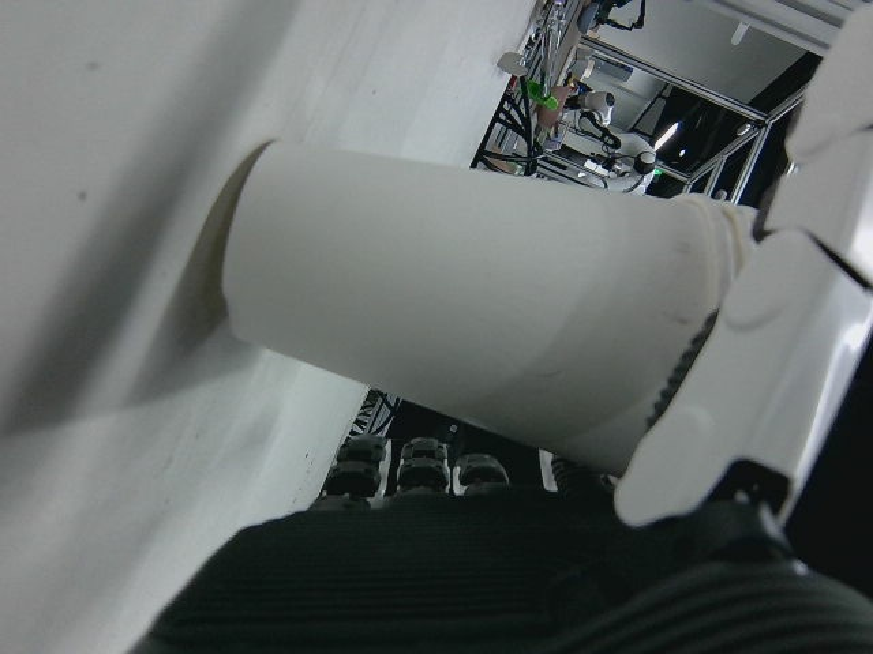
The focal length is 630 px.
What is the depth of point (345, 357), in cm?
14.8
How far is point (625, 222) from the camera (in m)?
0.12
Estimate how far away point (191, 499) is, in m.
0.22
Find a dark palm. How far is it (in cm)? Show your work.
Position in the image: (450, 581)
Opposite edges: (199, 571), (812, 571)
Apparent size = 812 - 199 = 613 px
Real size: about 7.3 cm
Depth = focal length * real size / apparent size = 630 * 7.3 / 613 = 7.5 cm
